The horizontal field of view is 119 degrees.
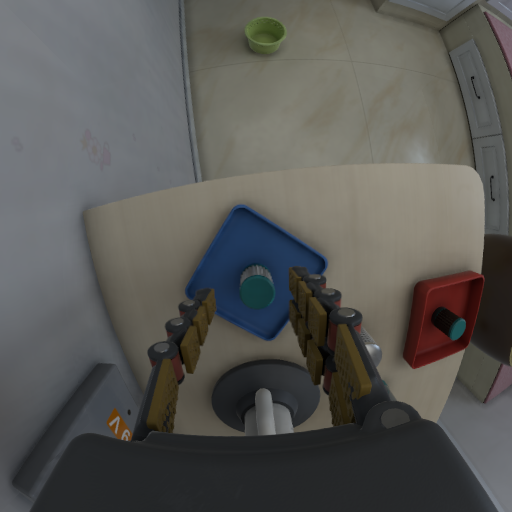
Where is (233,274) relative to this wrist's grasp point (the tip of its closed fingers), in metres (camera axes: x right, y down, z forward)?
(-0.020, -0.017, 0.080)

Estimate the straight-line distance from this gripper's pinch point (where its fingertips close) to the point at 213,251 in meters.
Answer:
0.093

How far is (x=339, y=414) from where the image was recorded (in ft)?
0.255

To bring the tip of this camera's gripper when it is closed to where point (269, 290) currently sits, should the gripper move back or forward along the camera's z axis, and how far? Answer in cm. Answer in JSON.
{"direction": "forward", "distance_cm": 3.6}

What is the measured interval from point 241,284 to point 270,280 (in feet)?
0.080

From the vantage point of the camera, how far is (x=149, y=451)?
3.7 cm

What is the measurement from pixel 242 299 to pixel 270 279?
0.103ft

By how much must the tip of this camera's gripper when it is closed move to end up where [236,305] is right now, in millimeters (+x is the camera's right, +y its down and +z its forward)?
(-18, 16, 88)

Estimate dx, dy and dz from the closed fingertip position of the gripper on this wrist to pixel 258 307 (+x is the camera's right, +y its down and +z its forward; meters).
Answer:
(0.005, 0.008, 0.039)

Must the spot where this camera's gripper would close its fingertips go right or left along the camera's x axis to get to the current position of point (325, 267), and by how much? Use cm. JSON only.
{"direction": "right", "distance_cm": 7.2}

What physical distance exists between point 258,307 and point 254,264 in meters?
0.047

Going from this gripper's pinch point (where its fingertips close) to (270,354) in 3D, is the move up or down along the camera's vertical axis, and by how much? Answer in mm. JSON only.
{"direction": "down", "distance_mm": 80}

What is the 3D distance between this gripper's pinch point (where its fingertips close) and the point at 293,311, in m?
0.030

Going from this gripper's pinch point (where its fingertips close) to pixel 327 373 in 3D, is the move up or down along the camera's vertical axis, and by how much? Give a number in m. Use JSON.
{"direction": "down", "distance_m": 0.021}

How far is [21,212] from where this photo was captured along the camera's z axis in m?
0.137

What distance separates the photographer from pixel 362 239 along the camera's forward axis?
24.5 centimetres

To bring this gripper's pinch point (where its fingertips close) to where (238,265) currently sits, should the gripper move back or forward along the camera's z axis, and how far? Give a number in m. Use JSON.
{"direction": "forward", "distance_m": 0.078}

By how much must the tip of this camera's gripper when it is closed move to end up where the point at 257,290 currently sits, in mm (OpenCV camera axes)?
(4, -7, 36)

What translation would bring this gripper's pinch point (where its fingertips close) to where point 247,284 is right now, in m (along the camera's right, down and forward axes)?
(-0.004, -0.013, 0.034)

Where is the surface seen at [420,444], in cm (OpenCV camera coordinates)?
(3.3, 3.8, 3.1)
